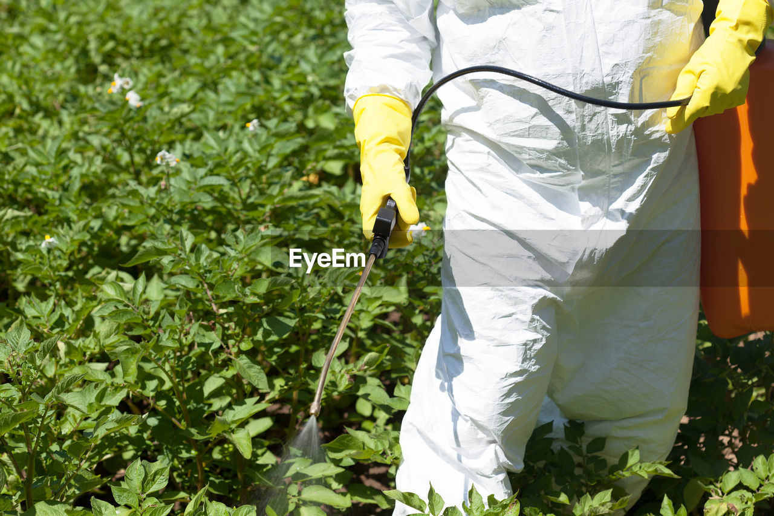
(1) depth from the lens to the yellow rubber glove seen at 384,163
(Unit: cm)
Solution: I'd say 191.9 cm.
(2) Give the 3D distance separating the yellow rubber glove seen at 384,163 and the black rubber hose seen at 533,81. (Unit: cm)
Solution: Around 30.2 cm, point to point.
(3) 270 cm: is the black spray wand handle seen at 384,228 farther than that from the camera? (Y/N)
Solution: N.
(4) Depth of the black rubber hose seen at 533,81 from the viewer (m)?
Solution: Roughly 1.837 m.
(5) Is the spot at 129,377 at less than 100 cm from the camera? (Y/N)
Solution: N.
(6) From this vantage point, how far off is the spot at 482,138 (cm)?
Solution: The depth is 194.9 cm.
